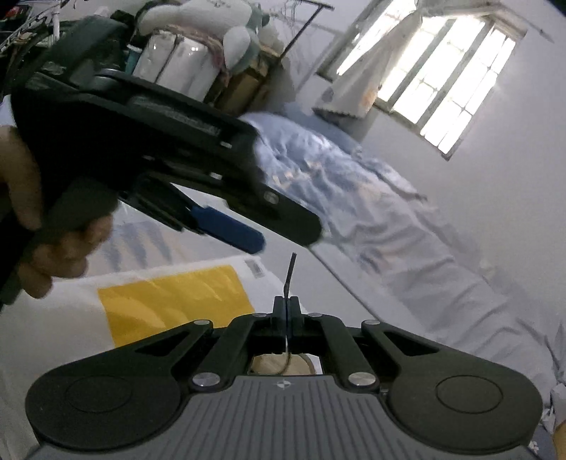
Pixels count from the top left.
(1) Depth estimate for the surface at 240,239, please. Roughly is fine. Say it as you would aloud.
Solution: twenty centimetres
(2) Who's closer to the camera, the surface at 415,68 or the surface at 304,63?
Solution: the surface at 415,68
(3) If you measured straight from the surface at 304,63 to the surface at 155,265 with a ruler, what would you get? Roughly is fine. Say it as you would aloud.
Solution: one hundred sixty-five centimetres
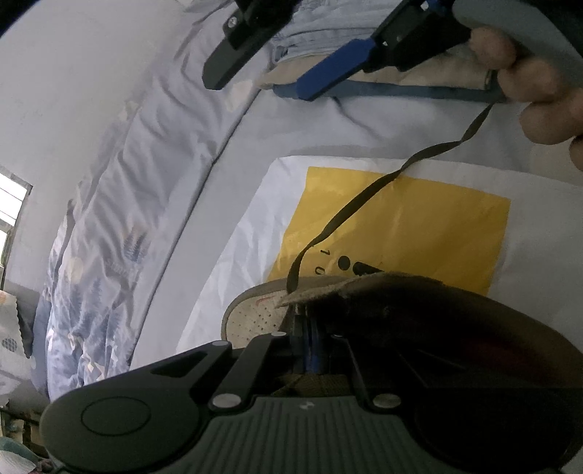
(4) Depth estimate for the surface at 398,166, please. Roughly is fine. Say it as you would aloud.
Solution: twenty centimetres
(5) Who's closer to the camera, the surface at 126,282 or the surface at 223,390?
Solution: the surface at 223,390
(6) If you measured straight from the surface at 217,276 to the surface at 259,260 with a ruler, what would you get? Roughly is fine. Say it as you would aloud.
Solution: six centimetres
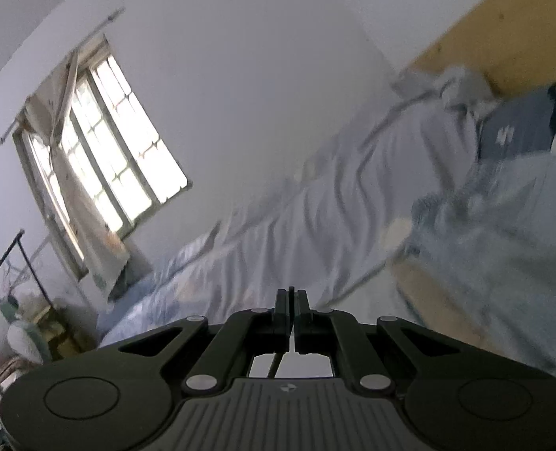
(7) Depth estimate for the surface at 163,154, please. Roughly is fine. Say it as you would aloud.
Solution: one hundred fifty-five centimetres
(8) If you measured straight from the surface at 163,154 to the surface at 229,101 with a ruler, what would you get? Roughly is fine. Say it as you would aloud.
Solution: fifty centimetres
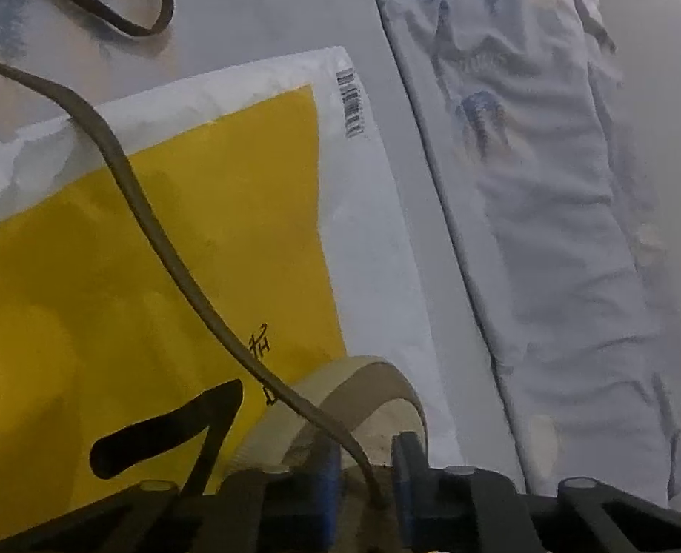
(9) Depth estimate for the surface at 70,28, please. Roughly is fine. Say it as you would aloud.
Solution: fifteen centimetres
(10) If you measured straight from the surface at 70,28 to the surface at 588,269 with a ruler, what would you get? Roughly is fine. Say it as you would aloud.
Solution: eighty-one centimetres
